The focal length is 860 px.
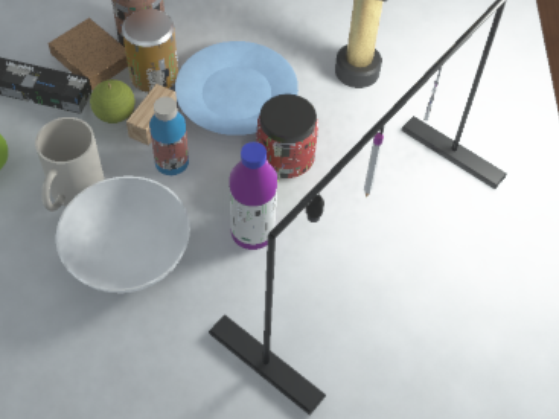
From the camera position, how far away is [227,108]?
1.27m

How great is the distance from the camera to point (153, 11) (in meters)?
1.23

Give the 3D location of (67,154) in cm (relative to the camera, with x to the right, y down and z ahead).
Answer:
(-29.4, -7.6, 118.7)

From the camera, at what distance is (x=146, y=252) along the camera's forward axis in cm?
113.5

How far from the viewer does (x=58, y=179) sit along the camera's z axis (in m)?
1.12

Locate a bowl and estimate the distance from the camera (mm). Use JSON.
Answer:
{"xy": [122, 233], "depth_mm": 1148}

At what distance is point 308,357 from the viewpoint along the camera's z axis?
1068mm

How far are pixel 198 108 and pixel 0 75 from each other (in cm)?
29.4

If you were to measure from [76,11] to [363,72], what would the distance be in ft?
1.56

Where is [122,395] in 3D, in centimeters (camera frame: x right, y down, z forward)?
(-18.7, 22.0, 103.5)

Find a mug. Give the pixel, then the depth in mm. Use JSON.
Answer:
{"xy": [67, 147], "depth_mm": 1173}

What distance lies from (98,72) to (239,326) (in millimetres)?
457

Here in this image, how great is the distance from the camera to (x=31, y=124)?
124.6cm

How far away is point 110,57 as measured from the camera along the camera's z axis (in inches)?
50.65

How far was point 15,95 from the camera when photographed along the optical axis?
49.69 inches
